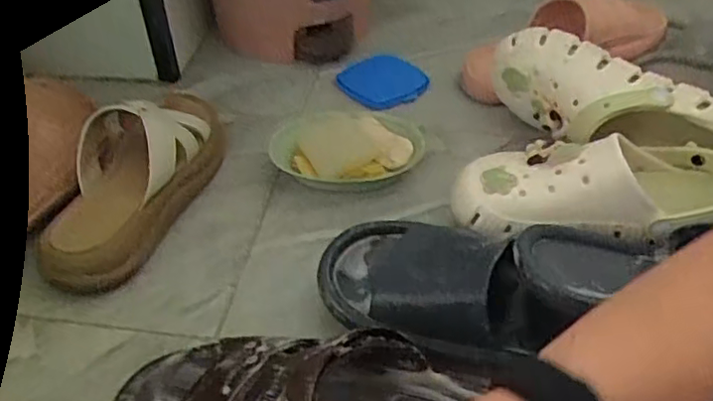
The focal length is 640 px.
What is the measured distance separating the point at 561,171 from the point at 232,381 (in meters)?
0.319

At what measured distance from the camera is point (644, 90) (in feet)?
1.915

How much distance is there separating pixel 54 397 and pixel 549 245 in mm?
384

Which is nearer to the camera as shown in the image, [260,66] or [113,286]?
[113,286]

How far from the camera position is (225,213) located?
617 mm

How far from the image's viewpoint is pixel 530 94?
0.634 meters

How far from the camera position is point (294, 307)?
1.791ft

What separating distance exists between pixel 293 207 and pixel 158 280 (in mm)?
139

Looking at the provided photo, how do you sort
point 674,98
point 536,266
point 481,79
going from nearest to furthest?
point 536,266, point 674,98, point 481,79

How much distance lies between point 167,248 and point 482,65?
40.7cm

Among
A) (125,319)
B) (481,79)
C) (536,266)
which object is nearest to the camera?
(536,266)

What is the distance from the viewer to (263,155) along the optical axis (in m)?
0.651

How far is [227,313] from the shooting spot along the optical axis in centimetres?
53.0

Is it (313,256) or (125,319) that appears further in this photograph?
(313,256)

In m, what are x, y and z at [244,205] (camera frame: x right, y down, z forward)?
(-0.107, 0.005, 0.617)

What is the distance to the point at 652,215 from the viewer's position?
52.2 cm

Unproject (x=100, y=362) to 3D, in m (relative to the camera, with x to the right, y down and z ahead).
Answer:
(-0.197, 0.125, 0.495)

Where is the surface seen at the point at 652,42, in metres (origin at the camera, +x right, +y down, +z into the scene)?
(0.343, -0.183, 0.744)

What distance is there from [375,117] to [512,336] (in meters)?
0.291

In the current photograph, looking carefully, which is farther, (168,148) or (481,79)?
(481,79)

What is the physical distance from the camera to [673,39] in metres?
0.749

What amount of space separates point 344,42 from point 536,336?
0.504 metres

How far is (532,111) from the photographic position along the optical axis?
0.644m
